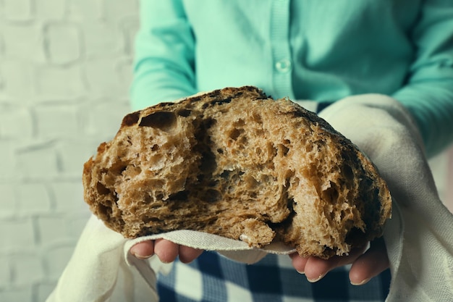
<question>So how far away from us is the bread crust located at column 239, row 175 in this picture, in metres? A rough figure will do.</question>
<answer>Roughly 0.53 m from the viewpoint.</answer>
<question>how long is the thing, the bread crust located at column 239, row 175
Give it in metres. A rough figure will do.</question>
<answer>0.22 m, roughly.</answer>
